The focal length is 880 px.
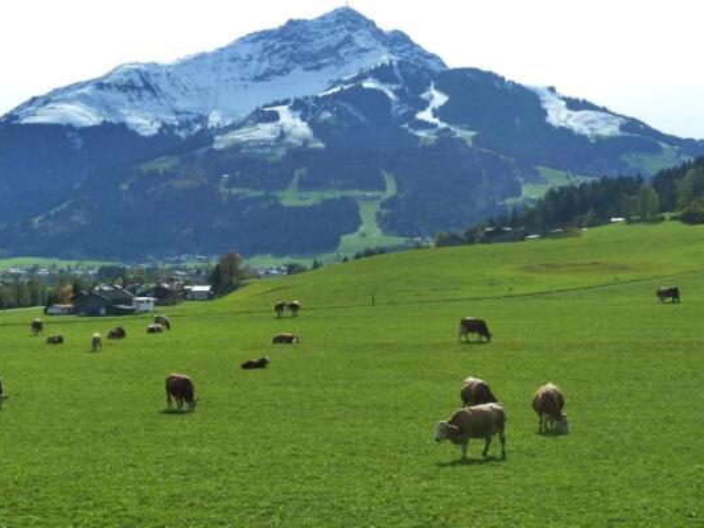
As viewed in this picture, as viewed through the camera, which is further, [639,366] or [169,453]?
[639,366]

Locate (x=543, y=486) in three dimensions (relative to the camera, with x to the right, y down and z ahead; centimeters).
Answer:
(504, 586, 2325)

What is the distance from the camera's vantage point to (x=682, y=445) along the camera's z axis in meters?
27.6

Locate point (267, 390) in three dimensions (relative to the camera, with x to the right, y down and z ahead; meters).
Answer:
(-4.01, 5.98, 41.61)

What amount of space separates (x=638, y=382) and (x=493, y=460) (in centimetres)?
1630

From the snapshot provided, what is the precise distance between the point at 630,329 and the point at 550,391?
32707 millimetres

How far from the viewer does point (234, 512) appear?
21430 mm

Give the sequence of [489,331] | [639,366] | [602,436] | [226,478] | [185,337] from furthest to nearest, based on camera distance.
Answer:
[185,337] → [489,331] → [639,366] → [602,436] → [226,478]

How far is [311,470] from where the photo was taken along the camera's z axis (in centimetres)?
2542

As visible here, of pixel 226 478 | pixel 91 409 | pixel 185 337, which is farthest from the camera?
pixel 185 337

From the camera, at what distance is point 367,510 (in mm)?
21418

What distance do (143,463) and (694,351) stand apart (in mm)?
33863

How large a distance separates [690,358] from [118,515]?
34.6m

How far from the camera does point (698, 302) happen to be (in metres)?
77.8

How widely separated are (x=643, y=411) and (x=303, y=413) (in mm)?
13076

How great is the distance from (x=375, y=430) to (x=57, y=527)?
13047 millimetres

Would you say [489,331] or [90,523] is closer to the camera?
[90,523]

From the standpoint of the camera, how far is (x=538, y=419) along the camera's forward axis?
3283 centimetres

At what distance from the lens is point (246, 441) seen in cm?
2975

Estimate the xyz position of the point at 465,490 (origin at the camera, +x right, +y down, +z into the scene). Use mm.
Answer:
(2952, 5892, 22924)

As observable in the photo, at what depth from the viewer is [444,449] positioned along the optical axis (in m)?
28.0

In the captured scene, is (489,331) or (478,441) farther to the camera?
(489,331)

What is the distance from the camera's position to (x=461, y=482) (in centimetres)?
2380
